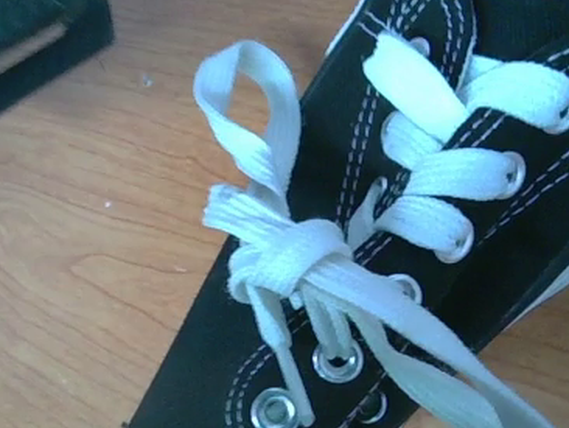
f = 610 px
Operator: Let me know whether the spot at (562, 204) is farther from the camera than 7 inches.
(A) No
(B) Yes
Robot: A
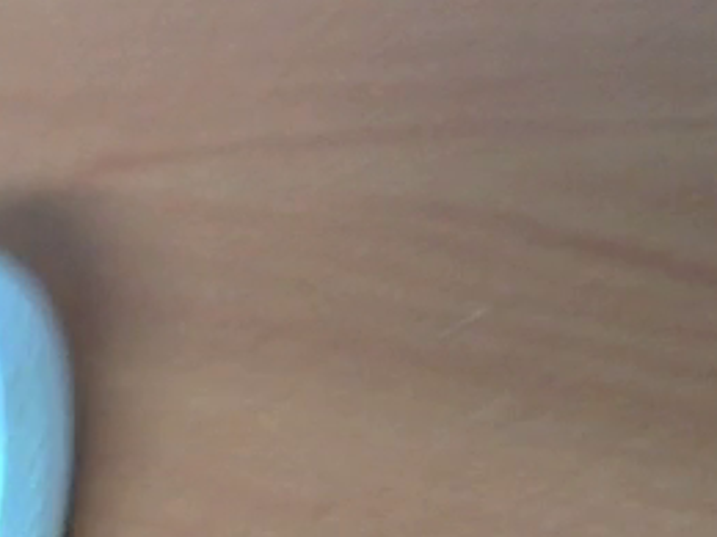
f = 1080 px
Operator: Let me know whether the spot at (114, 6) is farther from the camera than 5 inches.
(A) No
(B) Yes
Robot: B
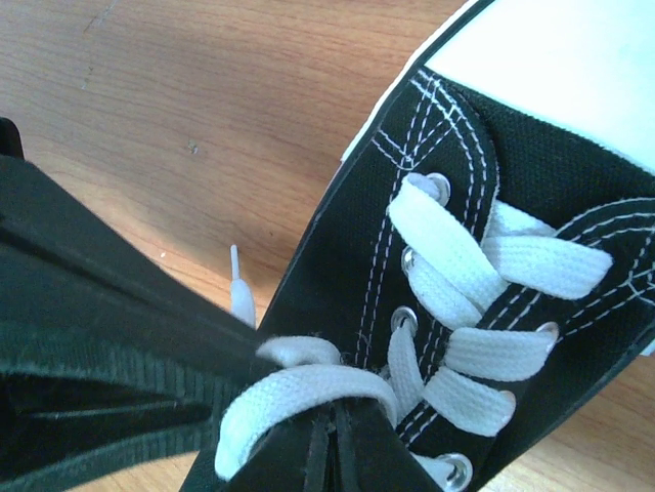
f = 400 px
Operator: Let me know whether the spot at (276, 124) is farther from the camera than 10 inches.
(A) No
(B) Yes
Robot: A
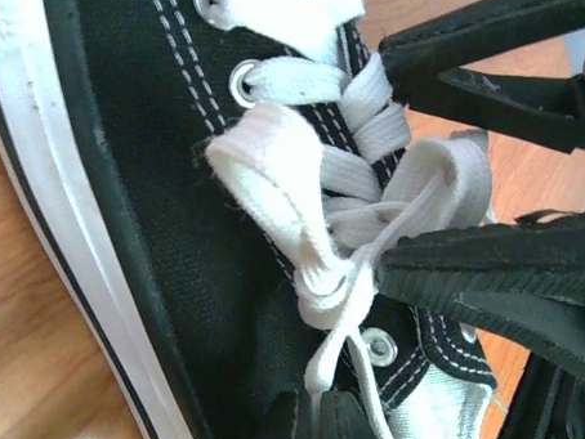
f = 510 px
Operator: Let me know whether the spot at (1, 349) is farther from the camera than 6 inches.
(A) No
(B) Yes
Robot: A
